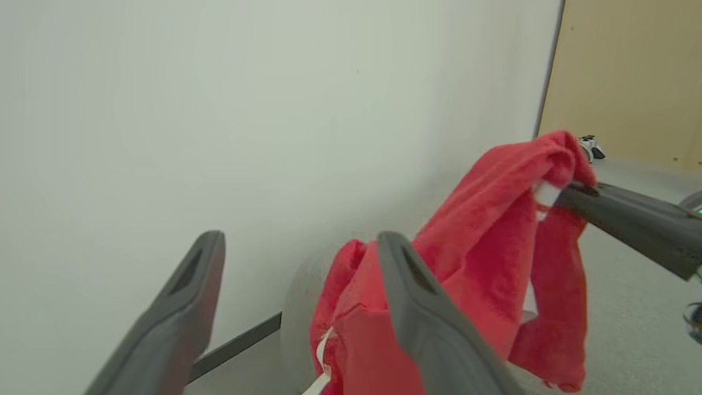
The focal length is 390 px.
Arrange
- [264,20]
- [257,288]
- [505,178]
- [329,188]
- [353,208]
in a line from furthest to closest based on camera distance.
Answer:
[353,208] > [329,188] > [257,288] > [264,20] > [505,178]

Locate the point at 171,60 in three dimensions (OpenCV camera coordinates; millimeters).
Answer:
(-295, -227, 612)

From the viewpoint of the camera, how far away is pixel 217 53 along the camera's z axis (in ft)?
2.195

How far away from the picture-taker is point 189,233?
708 mm

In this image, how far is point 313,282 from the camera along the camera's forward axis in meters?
0.594

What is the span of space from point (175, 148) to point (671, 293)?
77.8 centimetres

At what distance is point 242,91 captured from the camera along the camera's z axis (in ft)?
2.375

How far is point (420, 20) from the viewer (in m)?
1.076

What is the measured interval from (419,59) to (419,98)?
11.0 cm

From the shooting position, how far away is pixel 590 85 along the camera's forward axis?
1440 millimetres

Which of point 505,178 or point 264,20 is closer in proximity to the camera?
point 505,178

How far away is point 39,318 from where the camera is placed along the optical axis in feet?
1.756

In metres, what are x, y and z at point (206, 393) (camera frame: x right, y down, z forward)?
(-0.307, 0.417, 0.763)

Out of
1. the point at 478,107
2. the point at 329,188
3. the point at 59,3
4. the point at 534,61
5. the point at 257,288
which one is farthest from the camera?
the point at 534,61

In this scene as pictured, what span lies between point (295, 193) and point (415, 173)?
50.7cm

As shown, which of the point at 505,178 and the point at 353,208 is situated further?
the point at 353,208

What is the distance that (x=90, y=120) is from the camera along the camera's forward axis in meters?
0.543

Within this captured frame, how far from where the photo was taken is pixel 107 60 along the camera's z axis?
54.2cm

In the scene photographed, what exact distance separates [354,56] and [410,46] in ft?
0.756

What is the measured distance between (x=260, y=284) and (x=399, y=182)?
21.57 inches

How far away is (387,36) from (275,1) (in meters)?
0.349

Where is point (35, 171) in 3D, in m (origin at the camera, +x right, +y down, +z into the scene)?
(-0.454, -0.039, 0.500)

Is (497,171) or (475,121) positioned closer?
(497,171)
